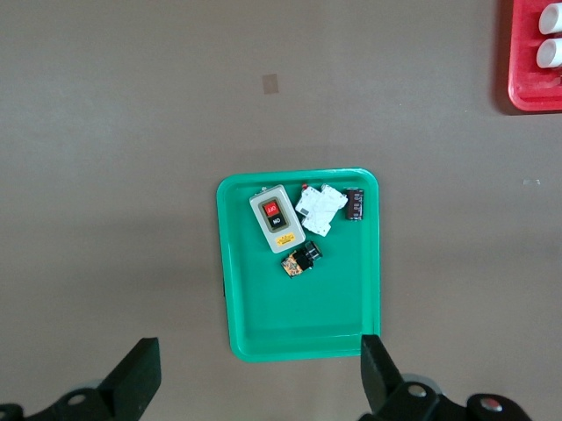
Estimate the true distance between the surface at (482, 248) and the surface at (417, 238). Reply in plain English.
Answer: Around 12.0 cm, point to point.
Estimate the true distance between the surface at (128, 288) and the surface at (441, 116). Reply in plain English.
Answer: Around 61.5 cm, point to point.
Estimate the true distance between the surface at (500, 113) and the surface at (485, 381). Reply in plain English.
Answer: Around 49.6 cm, point to point.
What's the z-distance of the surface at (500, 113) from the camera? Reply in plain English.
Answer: That's 55.9 cm.
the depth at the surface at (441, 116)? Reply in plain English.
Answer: Depth: 55.9 cm.
